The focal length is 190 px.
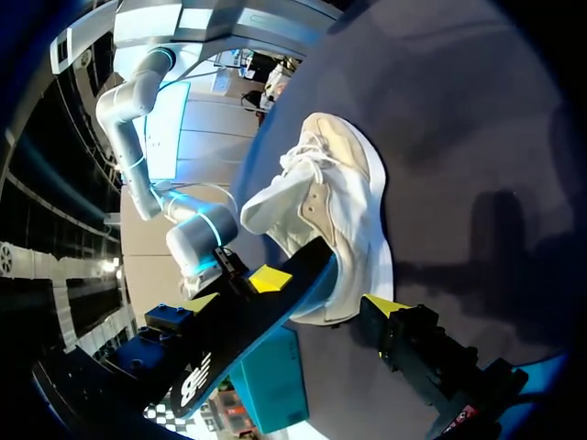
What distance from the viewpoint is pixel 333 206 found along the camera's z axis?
18.1 cm

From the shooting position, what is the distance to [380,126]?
21.3 centimetres

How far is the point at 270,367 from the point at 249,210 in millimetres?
372

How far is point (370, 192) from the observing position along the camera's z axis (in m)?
0.203

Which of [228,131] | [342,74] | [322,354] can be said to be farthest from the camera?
[228,131]

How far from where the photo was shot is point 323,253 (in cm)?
19.8

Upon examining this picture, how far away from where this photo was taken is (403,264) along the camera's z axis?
19.3 cm

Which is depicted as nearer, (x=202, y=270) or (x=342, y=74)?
(x=342, y=74)

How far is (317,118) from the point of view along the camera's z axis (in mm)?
238

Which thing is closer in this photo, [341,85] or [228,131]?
[341,85]

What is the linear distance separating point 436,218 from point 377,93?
7.31 inches

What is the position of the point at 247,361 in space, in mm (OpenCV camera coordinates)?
(-94, 289, 327)

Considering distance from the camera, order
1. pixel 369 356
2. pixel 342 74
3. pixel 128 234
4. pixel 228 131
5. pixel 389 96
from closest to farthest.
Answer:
pixel 389 96, pixel 369 356, pixel 342 74, pixel 128 234, pixel 228 131

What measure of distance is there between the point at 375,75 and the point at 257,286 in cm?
32.3

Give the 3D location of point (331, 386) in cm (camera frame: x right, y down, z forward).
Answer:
(7.9, 32.2, 28.0)

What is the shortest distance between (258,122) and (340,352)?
9.950ft

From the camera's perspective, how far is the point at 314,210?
17.8 centimetres

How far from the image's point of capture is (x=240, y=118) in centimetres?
249.6

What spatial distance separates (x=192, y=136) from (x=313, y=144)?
255.0 cm

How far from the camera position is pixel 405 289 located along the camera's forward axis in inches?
7.35

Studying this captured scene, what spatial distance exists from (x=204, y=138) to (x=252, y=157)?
2.029 metres

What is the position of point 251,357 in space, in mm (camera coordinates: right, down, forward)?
(-85, 283, 334)
